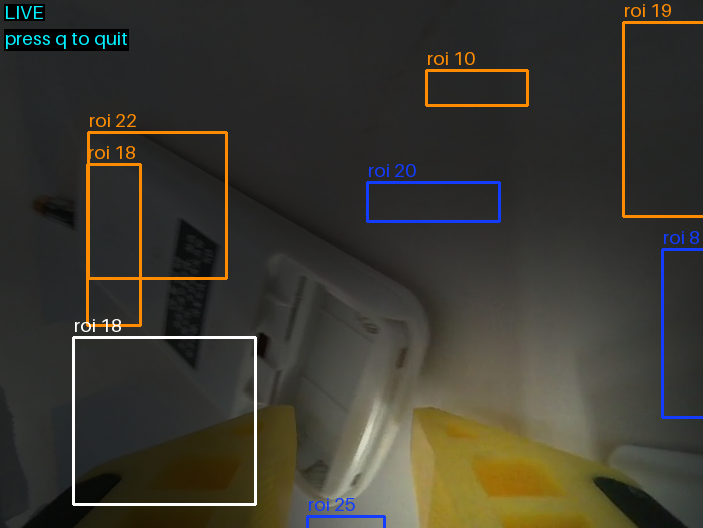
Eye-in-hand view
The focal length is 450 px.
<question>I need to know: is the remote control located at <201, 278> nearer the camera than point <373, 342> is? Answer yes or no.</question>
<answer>no</answer>
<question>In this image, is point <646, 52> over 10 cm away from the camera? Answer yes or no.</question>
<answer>no</answer>
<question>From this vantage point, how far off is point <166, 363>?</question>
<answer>16.4 cm</answer>
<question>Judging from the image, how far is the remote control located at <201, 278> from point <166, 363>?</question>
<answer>6.9 cm</answer>
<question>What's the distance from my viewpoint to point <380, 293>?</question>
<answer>8.9 cm</answer>
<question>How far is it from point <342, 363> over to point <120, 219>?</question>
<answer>8.4 cm</answer>
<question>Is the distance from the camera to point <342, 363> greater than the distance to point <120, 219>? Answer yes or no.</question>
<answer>no</answer>
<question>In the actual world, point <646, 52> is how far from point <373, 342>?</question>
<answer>6.5 cm</answer>
